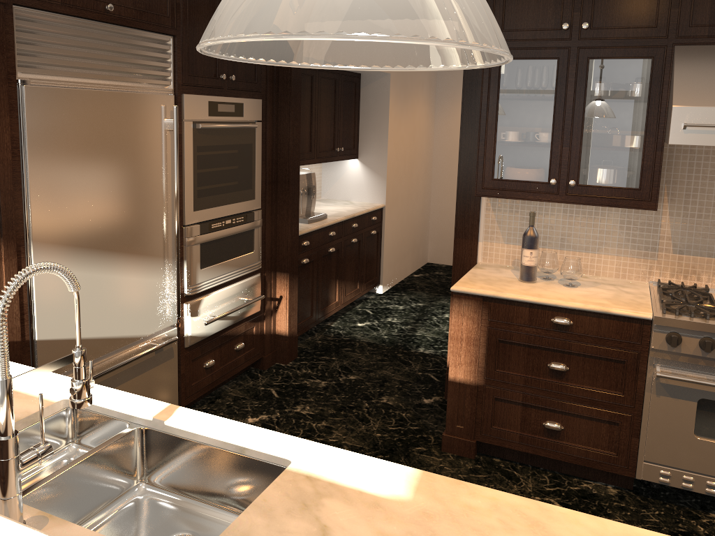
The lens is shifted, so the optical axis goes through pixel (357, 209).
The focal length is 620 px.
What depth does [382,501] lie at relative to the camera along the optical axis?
1.36 m

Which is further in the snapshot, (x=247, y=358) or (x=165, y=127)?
(x=247, y=358)

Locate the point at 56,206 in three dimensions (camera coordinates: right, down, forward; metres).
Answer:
(-1.26, -0.01, 2.58)

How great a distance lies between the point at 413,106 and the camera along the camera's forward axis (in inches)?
258

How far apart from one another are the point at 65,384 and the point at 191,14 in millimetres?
2089

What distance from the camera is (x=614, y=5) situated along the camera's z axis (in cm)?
299

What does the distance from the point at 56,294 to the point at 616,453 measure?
8.73 ft

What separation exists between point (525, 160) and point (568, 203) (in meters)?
0.31

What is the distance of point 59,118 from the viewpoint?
8.38ft

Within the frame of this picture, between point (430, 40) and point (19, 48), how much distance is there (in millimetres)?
2389

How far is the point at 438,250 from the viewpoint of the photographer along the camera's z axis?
7517 mm

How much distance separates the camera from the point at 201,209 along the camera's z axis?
3.46 metres

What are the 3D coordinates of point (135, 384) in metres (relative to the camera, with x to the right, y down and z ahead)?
(-1.12, 0.88, 3.10)

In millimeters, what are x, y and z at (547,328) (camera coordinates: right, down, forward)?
(926, 578, 3001)

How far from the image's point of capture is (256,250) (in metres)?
4.00

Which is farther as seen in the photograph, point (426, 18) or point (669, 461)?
point (669, 461)

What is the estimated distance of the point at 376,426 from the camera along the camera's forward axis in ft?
11.6

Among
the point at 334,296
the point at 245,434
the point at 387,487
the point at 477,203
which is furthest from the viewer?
the point at 334,296

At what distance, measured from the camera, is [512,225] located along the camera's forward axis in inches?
142

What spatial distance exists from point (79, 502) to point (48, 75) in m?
1.71

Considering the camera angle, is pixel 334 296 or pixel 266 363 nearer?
pixel 266 363

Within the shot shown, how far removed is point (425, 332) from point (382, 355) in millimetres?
649

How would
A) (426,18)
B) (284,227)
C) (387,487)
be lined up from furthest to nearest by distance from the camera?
1. (284,227)
2. (387,487)
3. (426,18)
